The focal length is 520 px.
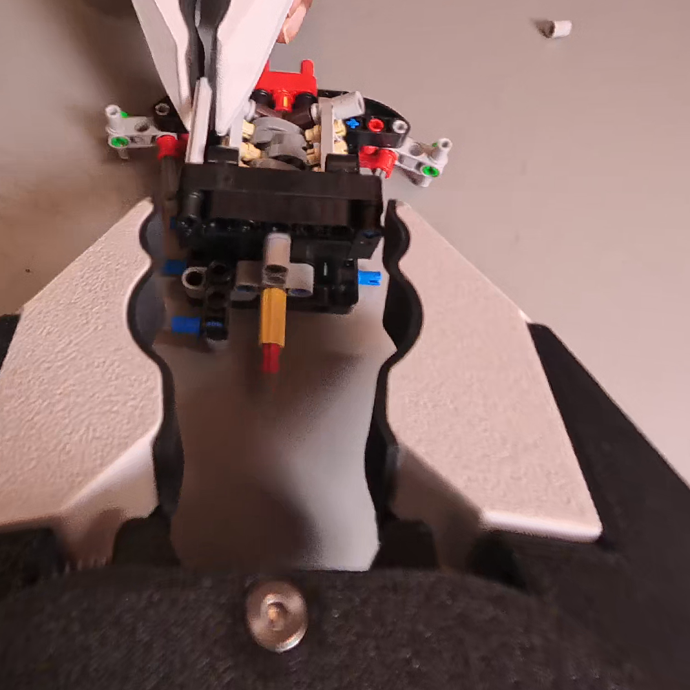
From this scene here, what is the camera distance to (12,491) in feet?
0.21

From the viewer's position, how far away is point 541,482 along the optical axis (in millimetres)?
73

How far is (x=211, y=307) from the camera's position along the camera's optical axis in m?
0.15

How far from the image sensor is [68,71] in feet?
0.60

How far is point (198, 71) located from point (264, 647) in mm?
141

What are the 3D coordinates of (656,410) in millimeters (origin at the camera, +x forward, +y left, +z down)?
(185, -96, 17)

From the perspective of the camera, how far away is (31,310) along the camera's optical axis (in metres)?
0.09

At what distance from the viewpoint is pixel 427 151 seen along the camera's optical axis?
0.18 metres

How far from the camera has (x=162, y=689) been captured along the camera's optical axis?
1.95 inches

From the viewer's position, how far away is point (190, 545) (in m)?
0.15

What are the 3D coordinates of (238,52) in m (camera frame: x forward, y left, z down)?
(0.134, 0.030, -0.085)

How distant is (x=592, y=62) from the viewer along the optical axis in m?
0.23

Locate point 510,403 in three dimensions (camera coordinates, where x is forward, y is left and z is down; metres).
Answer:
(0.082, -0.023, 0.007)

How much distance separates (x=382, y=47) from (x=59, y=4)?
14.5cm
